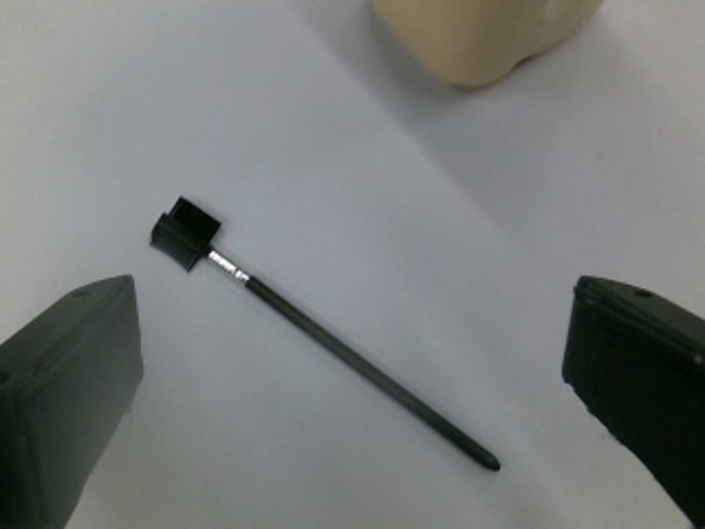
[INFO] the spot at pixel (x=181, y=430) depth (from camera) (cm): 18
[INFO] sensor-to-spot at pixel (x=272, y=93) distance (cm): 21
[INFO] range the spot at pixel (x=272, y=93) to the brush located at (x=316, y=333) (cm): 11
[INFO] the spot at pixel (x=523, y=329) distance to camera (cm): 19
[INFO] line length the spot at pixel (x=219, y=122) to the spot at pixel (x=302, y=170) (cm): 5
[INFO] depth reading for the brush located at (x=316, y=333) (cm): 19
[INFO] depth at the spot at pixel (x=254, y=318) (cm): 19
